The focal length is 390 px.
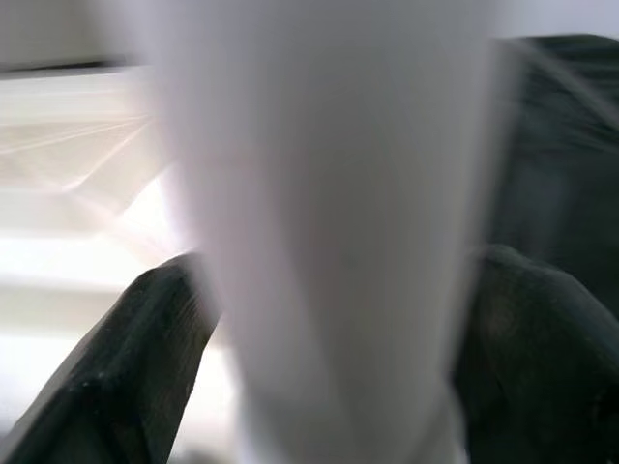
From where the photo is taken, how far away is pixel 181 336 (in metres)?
0.071

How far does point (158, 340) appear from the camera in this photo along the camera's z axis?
6.4 cm

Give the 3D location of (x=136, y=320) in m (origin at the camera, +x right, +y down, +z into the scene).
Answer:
(-0.028, 0.015, 0.063)

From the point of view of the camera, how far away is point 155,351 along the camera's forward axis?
6.4cm

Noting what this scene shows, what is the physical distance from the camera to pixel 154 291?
0.076 m

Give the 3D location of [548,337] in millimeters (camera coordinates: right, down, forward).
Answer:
(40, 18, 65)

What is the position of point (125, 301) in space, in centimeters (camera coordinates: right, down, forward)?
(-3.6, 1.4, 7.6)

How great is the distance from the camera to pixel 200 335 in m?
0.091

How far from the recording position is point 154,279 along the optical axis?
79 mm

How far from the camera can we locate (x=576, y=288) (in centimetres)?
7.6

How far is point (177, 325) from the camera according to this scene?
0.232 ft

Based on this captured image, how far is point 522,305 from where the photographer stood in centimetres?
7.1
